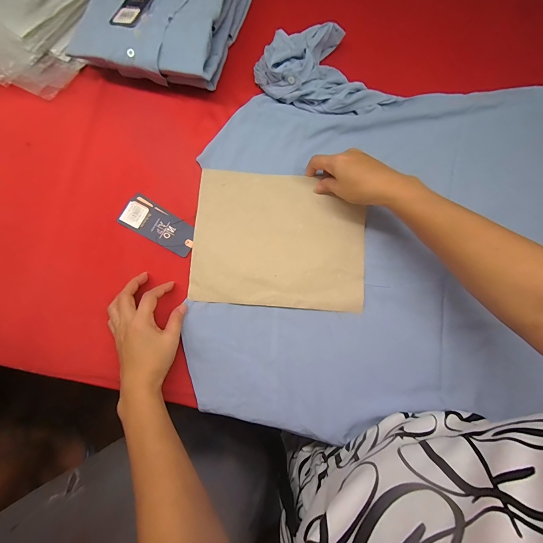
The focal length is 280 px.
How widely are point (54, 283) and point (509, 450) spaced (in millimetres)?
537

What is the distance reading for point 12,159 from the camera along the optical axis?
434 mm

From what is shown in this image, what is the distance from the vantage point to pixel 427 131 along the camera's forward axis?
45.7 centimetres

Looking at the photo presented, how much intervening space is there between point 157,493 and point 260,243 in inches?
12.26

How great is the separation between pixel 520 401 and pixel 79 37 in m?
0.811

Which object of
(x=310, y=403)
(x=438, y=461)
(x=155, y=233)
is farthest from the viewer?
(x=155, y=233)

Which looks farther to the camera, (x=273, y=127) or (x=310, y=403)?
(x=273, y=127)

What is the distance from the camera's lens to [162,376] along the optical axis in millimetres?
334

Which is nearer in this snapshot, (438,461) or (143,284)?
(438,461)

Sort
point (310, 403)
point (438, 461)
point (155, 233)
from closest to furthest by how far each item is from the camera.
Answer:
point (438, 461)
point (310, 403)
point (155, 233)

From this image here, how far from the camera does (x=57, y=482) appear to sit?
63.0 centimetres

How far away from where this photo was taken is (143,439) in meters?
0.297

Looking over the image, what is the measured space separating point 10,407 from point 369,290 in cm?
144.7

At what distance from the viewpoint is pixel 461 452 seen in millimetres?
219

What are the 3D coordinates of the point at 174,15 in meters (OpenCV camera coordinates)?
(-0.144, -0.379, 0.412)

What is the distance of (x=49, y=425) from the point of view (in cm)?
110.5

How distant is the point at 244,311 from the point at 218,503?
0.733m

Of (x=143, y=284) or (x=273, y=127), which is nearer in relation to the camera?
(x=143, y=284)

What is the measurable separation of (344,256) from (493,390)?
26.5cm

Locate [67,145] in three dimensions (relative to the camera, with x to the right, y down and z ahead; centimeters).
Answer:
(-32.6, -20.2, 44.5)

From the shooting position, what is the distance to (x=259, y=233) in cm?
41.3

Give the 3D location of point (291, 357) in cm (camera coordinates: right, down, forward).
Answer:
(2.7, 12.0, 38.8)

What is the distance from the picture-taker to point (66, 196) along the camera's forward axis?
1.413 ft
